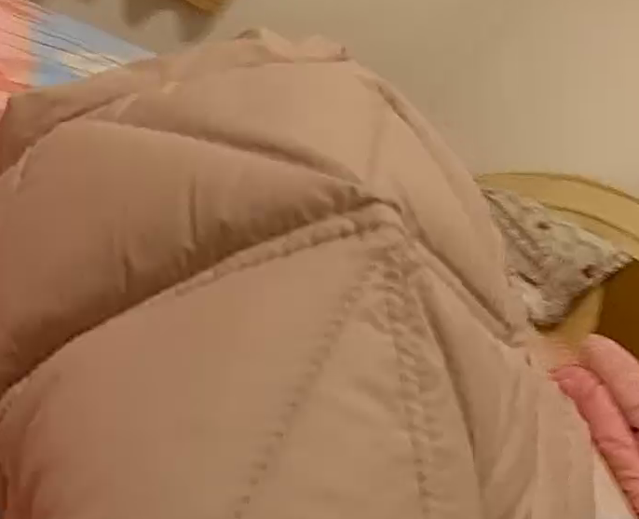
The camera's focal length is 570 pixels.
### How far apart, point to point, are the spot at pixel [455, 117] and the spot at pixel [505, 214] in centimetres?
68.1

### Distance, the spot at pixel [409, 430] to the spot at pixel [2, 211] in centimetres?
9.5

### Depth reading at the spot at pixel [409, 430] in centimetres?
9.0

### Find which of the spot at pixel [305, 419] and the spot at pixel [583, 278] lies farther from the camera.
spot at pixel [583, 278]

